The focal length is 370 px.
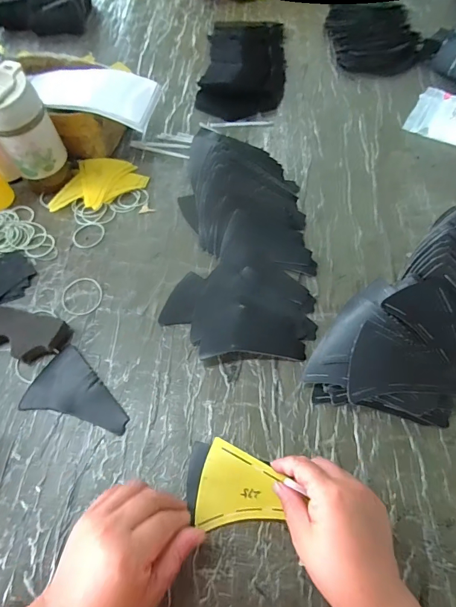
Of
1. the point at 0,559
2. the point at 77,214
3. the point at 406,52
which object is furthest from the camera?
the point at 406,52

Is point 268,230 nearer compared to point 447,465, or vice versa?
point 447,465

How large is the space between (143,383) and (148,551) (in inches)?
7.19

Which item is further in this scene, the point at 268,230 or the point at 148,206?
the point at 148,206

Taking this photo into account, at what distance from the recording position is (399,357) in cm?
38.3

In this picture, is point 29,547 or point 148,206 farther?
point 148,206

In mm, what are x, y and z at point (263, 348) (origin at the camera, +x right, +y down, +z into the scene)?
(42, 55, 441)

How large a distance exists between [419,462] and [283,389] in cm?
15.3

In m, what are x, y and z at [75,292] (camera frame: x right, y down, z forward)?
(-0.203, -0.015, 0.488)

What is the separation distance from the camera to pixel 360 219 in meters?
0.532

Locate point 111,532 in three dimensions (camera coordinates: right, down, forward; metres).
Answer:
(-0.087, 0.172, 0.276)

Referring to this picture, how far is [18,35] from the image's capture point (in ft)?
2.559

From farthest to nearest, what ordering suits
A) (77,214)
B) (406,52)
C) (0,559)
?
(406,52), (77,214), (0,559)

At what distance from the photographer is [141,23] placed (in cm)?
78.7

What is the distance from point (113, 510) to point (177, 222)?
0.380 m

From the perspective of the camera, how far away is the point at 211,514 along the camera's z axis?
354mm

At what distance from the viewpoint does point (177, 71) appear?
715 mm

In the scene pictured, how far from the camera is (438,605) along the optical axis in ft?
1.040

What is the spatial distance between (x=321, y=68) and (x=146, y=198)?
17.28 inches

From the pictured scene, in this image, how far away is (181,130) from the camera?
2.096 feet

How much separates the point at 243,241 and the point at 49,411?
319 millimetres

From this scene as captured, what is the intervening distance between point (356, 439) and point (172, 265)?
314mm

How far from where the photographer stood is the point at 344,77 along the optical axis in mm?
689
